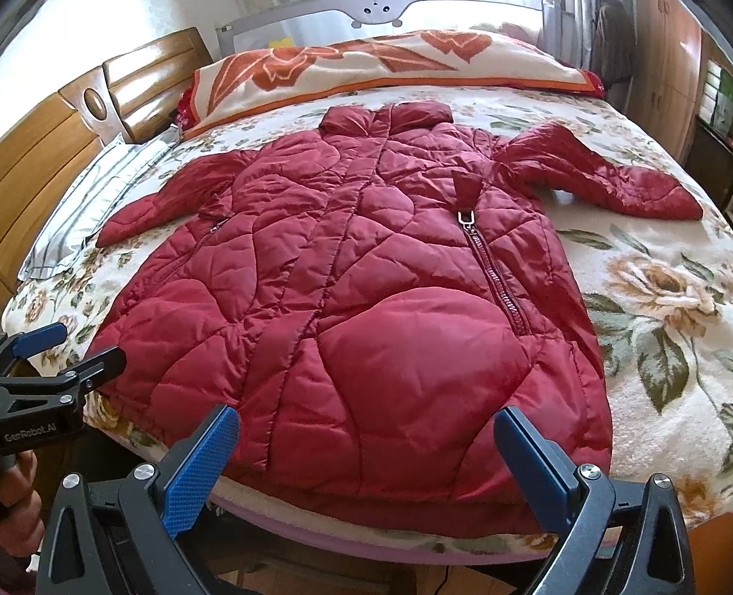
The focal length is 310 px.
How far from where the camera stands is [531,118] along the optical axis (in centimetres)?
55.0

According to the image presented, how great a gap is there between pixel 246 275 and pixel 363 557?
0.259m

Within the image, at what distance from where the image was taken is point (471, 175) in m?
0.316

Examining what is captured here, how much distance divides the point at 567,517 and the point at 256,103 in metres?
1.095

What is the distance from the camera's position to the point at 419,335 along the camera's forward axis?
18.3cm

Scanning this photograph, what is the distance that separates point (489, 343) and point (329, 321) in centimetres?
11.0

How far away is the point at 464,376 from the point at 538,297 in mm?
101

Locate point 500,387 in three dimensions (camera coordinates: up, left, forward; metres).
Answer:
(-0.052, -0.079, 0.161)

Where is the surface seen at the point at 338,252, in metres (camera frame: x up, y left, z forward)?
(0.039, 0.024, 0.263)

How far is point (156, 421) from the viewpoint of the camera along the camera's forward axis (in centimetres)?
20.2

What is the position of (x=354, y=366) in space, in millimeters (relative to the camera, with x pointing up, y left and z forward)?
(-41, 7, 181)

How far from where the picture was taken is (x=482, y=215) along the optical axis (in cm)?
27.5

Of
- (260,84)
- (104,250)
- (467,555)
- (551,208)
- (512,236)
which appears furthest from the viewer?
(260,84)

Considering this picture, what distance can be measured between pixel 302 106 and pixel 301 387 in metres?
0.779

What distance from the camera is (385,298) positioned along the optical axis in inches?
8.91

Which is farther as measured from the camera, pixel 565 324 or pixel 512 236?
pixel 512 236

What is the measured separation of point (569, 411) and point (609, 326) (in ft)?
0.432

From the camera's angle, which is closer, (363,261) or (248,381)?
(248,381)

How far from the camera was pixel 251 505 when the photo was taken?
18.6 centimetres

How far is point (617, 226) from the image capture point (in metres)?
0.299

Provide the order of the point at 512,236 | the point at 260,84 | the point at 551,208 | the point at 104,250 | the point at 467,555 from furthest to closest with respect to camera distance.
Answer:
the point at 260,84
the point at 104,250
the point at 551,208
the point at 512,236
the point at 467,555

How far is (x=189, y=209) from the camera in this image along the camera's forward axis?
17.14 inches
